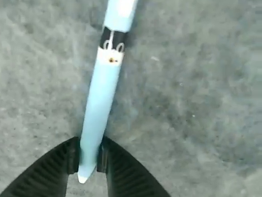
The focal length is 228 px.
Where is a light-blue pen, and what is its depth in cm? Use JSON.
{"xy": [102, 95], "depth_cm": 9.8}
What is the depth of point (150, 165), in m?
0.124
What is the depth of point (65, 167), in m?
0.104
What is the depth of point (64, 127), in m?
0.116
